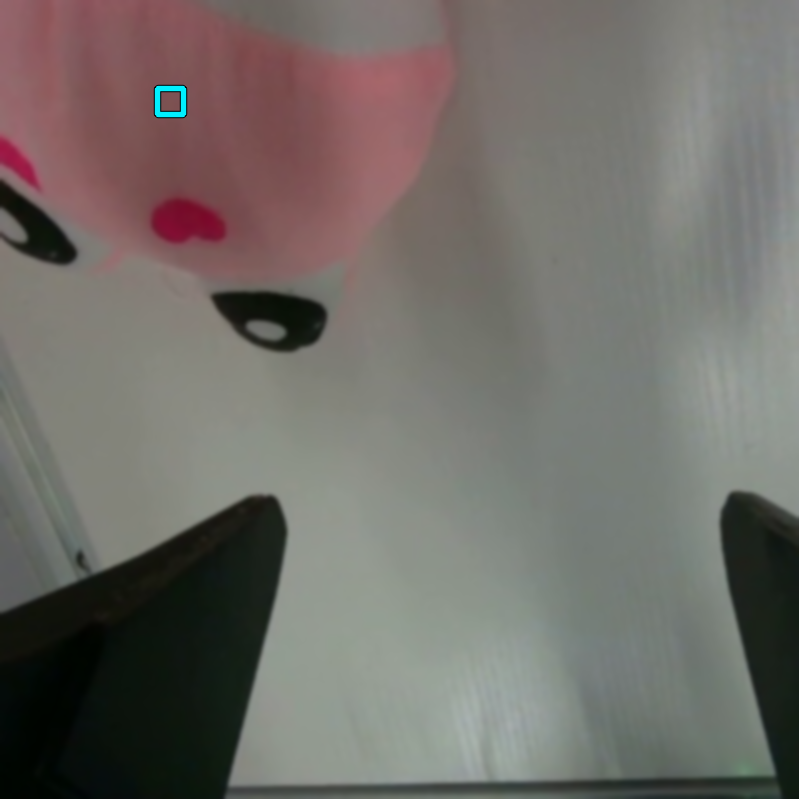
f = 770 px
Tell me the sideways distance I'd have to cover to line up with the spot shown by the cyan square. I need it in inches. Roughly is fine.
In the left-right direction, the spot shown by the cyan square is displaced from the claw by 2 inches left.

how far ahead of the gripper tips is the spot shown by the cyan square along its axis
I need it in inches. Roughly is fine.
Depth-wise, along the approach, the spot shown by the cyan square lies in front of the fingers by 2 inches.

